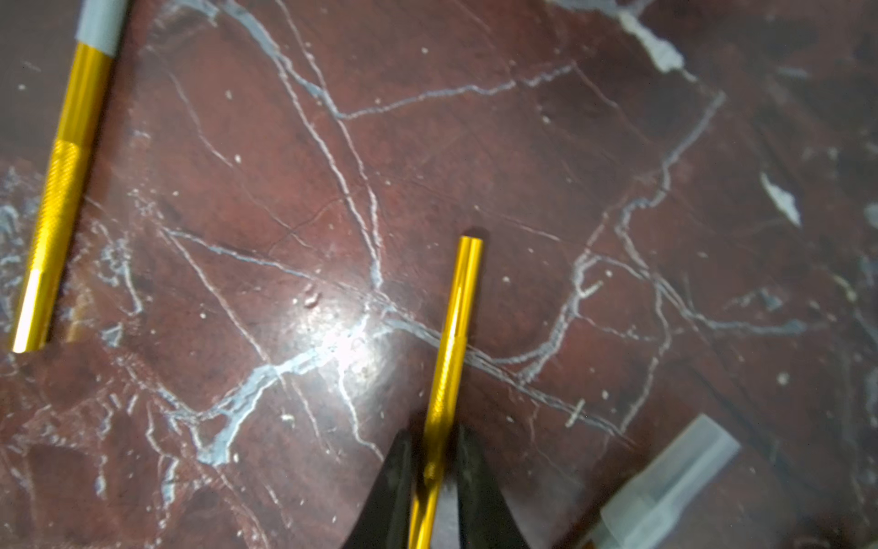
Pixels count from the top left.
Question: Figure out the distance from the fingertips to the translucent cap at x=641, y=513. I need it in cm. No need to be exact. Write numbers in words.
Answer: Six centimetres

